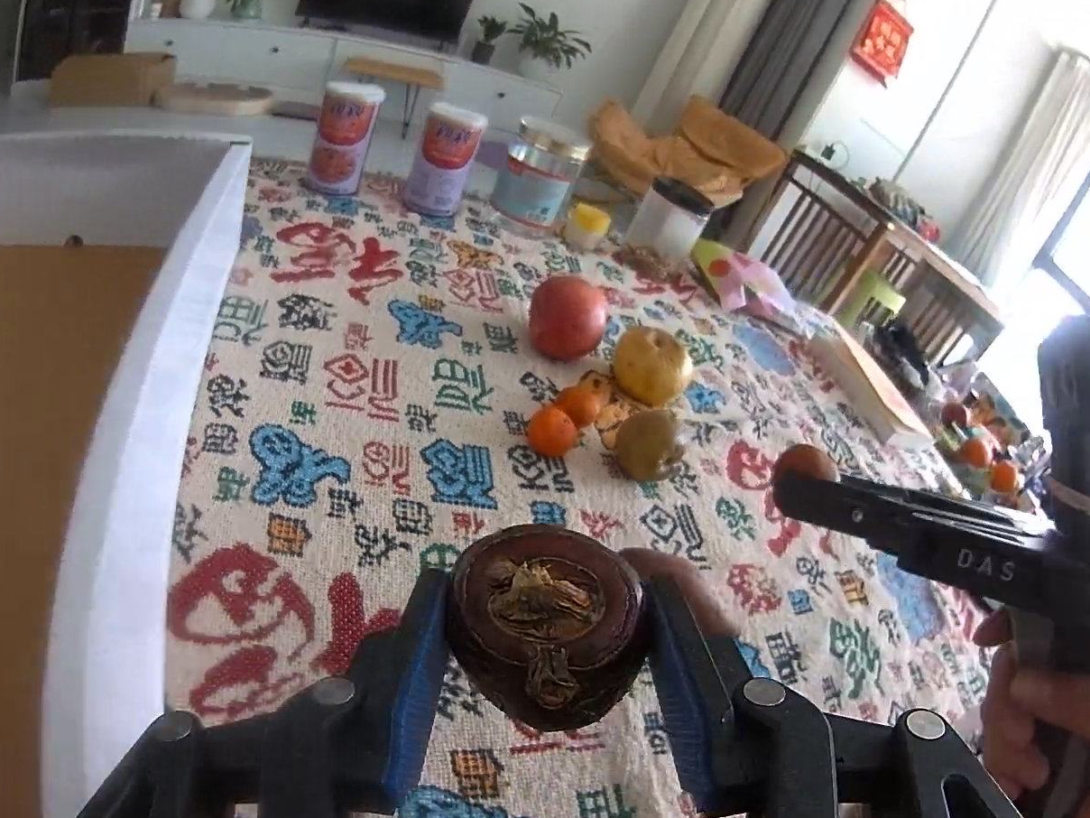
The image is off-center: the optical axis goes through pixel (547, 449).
Operator: Give three numbers, x, y, z, in centimetres: the position of the dark brown mangosteen relative to the camera, with axes x right, y down, z forward.
Robot: (0.1, 3.6, 10.4)
